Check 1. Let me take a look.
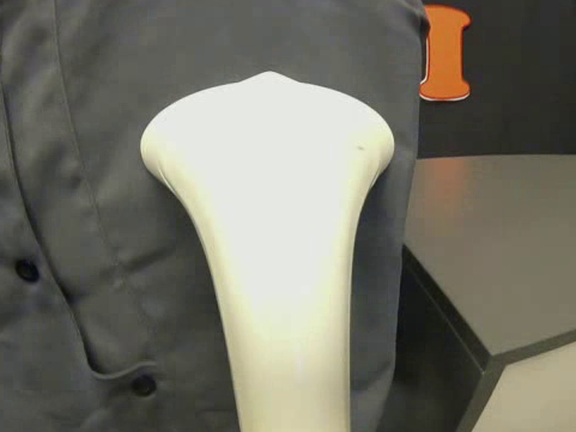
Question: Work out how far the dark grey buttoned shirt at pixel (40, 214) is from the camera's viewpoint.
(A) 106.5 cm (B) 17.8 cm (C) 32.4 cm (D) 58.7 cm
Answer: (B) 17.8 cm

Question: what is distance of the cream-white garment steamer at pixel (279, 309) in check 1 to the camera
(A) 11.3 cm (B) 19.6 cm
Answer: (A) 11.3 cm

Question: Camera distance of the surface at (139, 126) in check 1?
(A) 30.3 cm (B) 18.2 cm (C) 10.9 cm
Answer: (B) 18.2 cm

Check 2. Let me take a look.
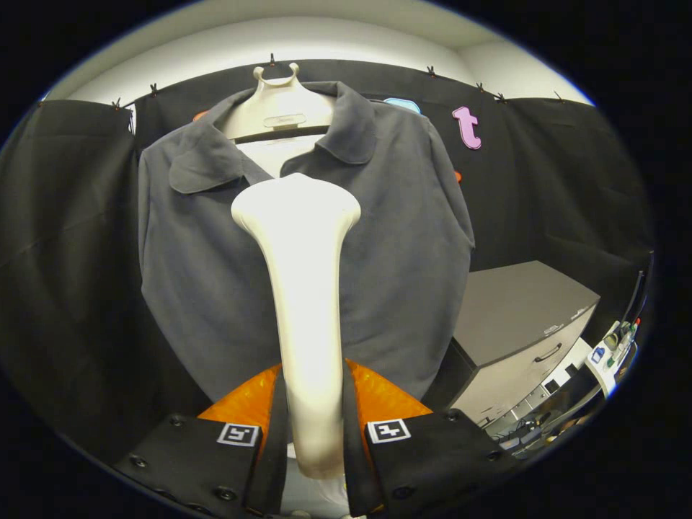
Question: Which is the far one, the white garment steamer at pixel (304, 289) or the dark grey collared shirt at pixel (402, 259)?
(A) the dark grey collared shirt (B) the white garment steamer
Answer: (A) the dark grey collared shirt

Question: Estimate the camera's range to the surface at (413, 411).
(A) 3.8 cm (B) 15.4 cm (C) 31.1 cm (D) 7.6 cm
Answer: (D) 7.6 cm

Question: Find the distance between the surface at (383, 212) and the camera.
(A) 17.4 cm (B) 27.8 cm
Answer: (B) 27.8 cm

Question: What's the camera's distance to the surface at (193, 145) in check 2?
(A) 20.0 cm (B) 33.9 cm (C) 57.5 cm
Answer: (A) 20.0 cm

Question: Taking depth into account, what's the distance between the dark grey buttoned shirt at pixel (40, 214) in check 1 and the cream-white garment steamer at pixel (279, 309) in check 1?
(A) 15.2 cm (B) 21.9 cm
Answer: (A) 15.2 cm

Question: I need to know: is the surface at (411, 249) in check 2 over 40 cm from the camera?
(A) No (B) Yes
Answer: (A) No

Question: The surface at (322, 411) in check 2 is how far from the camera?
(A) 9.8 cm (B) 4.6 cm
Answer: (A) 9.8 cm

